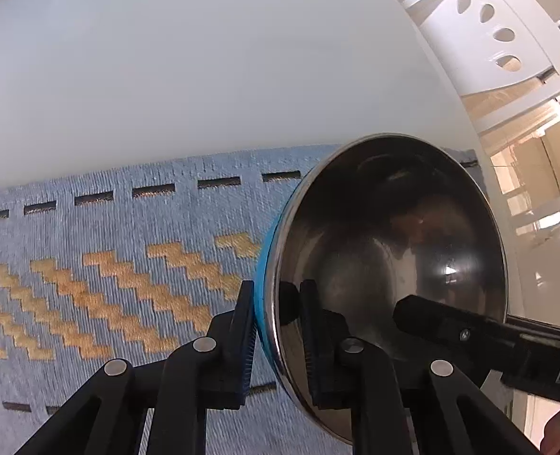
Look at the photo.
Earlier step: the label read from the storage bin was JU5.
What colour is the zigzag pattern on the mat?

Yellow

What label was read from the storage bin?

The storage bin's label was JU5.

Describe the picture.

A black gripper is at the rim of a tilted, shiny round container above a patterned mat on a white table.

Between the bowl at [389, 258] and the white chair at [494, 30], which is further from where the shot was taken? Answer in a sentence.

The white chair, it's more distant.

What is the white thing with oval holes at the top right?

A plastic chair

